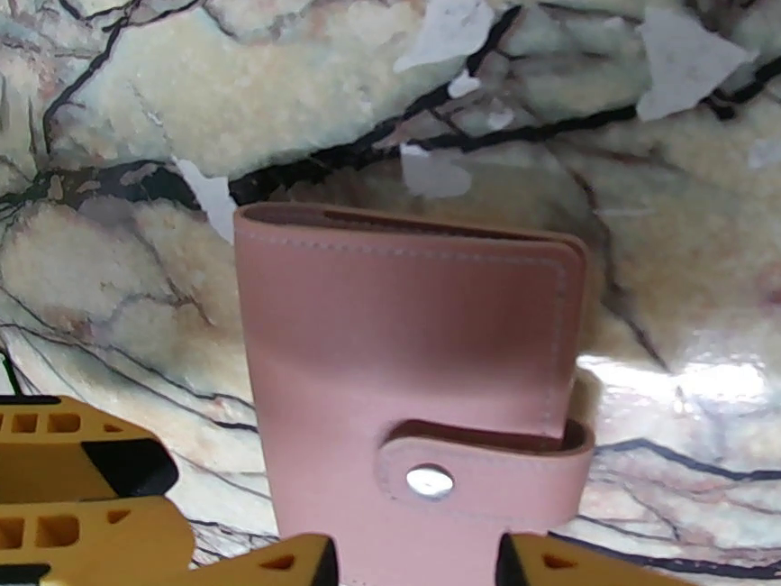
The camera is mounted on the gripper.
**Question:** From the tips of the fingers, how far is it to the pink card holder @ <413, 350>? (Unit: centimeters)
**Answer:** 3.5 cm

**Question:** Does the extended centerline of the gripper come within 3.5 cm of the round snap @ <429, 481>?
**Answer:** yes

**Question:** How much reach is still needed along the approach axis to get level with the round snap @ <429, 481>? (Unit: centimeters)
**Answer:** 2.2 cm

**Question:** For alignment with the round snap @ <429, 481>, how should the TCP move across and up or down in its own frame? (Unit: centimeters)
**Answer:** 0.1 cm left and 2.0 cm down

